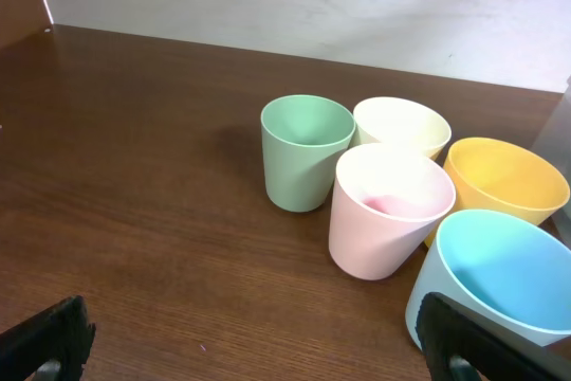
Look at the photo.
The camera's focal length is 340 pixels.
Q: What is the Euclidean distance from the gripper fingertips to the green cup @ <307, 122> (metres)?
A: 0.24
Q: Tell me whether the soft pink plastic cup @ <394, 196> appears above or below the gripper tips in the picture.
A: above
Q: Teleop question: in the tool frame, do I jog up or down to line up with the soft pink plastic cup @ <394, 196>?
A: down
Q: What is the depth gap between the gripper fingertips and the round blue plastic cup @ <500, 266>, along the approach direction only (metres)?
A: 0.11
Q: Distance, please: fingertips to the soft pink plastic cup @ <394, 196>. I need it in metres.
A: 0.21
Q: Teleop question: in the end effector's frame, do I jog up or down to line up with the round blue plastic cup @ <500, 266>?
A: down
